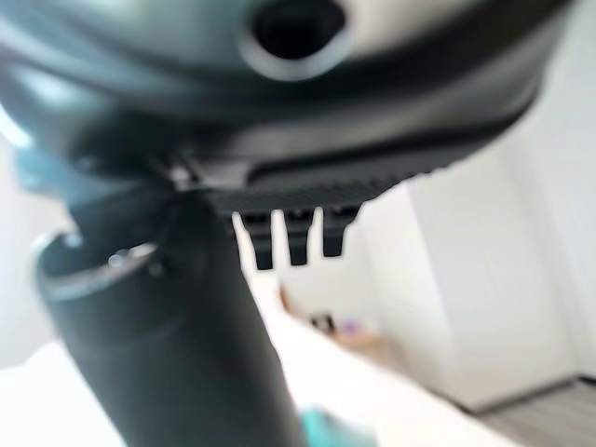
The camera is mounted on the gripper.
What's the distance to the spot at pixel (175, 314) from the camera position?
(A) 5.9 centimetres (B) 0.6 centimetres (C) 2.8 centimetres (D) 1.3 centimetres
A
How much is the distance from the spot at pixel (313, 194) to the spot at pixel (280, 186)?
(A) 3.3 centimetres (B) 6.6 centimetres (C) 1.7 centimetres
C
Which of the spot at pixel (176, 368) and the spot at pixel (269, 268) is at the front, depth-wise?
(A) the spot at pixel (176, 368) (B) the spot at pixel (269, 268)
A
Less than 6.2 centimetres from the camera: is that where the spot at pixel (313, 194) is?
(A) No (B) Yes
A
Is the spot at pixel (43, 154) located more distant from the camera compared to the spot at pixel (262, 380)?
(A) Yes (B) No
B
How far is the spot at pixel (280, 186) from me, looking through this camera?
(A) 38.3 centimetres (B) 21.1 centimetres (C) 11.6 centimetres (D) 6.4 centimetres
D
